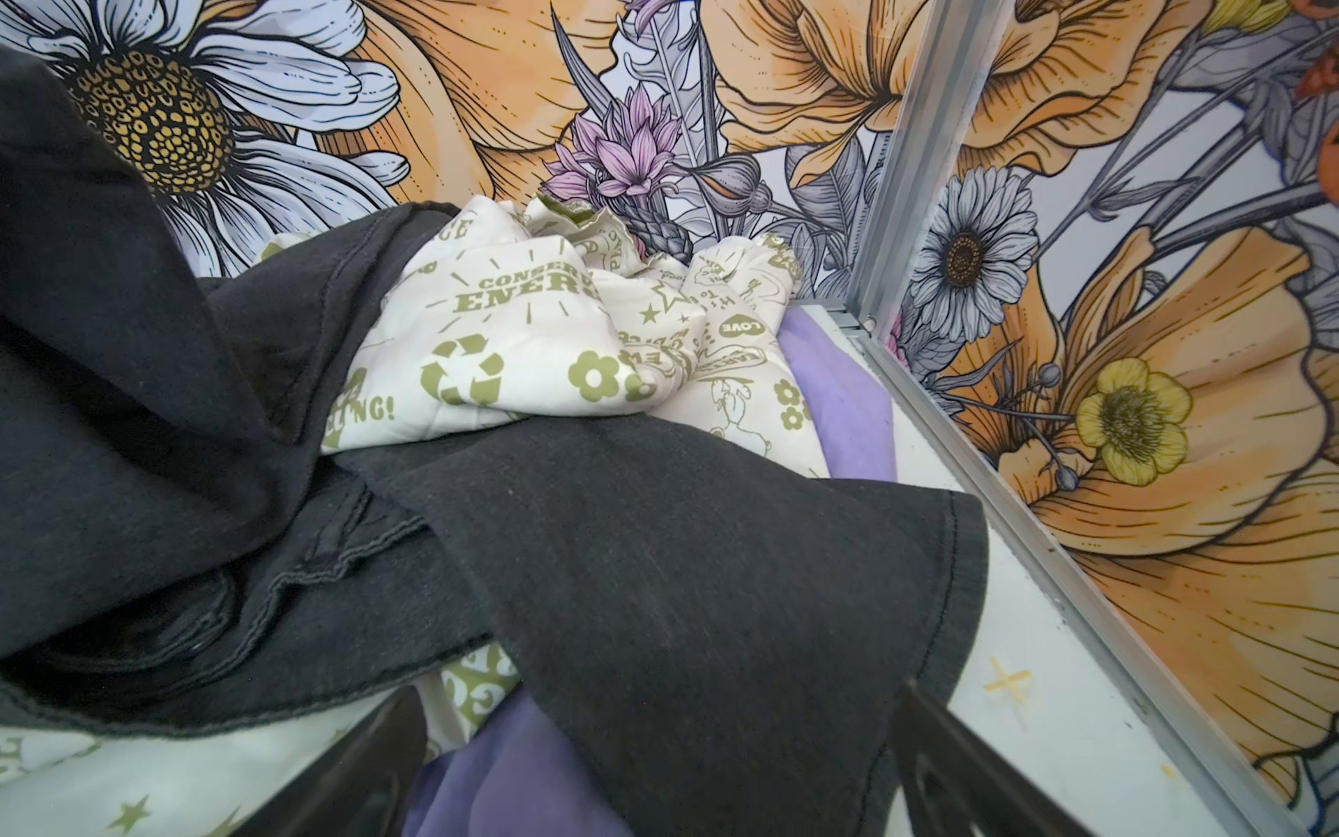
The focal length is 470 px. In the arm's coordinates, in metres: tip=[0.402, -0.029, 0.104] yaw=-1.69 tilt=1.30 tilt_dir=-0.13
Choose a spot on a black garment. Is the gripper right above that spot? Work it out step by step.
Black garment: at (651, 543)
Spot straight below the gripper: (649, 769)
Offset right in the image ≈ 0.001 m
Offset up in the image ≈ 0.053 m
Image right, in the arm's axes = (cos(yaw), sin(yaw)) = (cos(-1.69), sin(-1.69)) = (-0.119, -0.993)
Image up, in the arm's axes = (-sin(yaw), cos(yaw)) = (0.993, -0.119)
Move = offset right × image right + offset up × image up = 0.001 × (-0.119, -0.993) + 0.053 × (0.993, -0.119) = (0.053, -0.007) m
Goal = tip + move = (0.402, -0.029) + (0.053, -0.007) = (0.455, -0.036) m
Distance to move = √(0.053² + (-0.007)²) = 0.053 m
Lined up (within 0.02 m)? 0.053 ≥ 0.02, so no
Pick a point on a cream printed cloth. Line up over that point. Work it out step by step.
Cream printed cloth: at (522, 340)
Spot straight below the gripper: (649, 769)
Offset right in the image ≈ -0.045 m
Offset up in the image ≈ 0.107 m
Image right, in the arm's axes = (cos(yaw), sin(yaw)) = (cos(-1.69), sin(-1.69)) = (-0.119, -0.993)
Image up, in the arm's axes = (-sin(yaw), cos(yaw)) = (0.993, -0.119)
Move = offset right × image right + offset up × image up = -0.045 × (-0.119, -0.993) + 0.107 × (0.993, -0.119) = (0.112, 0.032) m
Goal = tip + move = (0.402, -0.029) + (0.112, 0.032) = (0.514, 0.003) m
Distance to move = √(0.112² + 0.032²) = 0.116 m
Lined up to begin with (within 0.02 m)? 0.116 ≥ 0.02, so no
